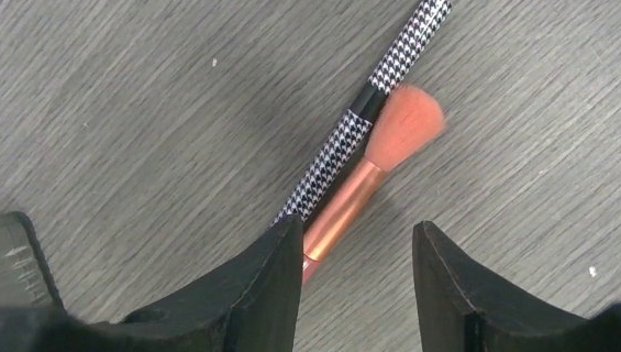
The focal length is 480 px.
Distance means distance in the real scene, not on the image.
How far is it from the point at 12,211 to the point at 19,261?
1.9 cm

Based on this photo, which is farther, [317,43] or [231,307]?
[317,43]

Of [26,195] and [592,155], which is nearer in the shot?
[592,155]

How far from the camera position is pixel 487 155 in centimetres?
15.8

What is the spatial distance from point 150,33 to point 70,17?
2.9cm

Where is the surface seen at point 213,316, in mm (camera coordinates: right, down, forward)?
(-15, 22, 76)

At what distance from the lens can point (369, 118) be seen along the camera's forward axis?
15.7cm

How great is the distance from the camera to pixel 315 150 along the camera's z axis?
0.553ft

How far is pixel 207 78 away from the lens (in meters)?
0.170

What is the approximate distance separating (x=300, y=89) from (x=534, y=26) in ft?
0.265

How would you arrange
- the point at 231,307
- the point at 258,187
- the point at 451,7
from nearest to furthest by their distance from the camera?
the point at 231,307, the point at 451,7, the point at 258,187

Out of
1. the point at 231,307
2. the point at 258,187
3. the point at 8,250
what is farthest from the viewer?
the point at 8,250

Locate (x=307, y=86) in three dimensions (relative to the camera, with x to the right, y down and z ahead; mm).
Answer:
(-1, -31, 165)

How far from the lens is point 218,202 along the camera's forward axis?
178 millimetres

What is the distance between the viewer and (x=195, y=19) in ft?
0.550

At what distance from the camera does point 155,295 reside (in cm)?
18.9

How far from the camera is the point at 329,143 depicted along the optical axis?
0.531 feet

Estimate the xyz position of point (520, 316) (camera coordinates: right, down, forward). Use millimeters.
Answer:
(33, 22, 71)

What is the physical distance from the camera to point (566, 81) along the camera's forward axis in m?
0.149

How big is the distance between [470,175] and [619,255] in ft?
0.199

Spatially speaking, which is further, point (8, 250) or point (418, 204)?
point (8, 250)

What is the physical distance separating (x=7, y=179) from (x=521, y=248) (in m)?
0.192

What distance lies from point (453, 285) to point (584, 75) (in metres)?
0.103
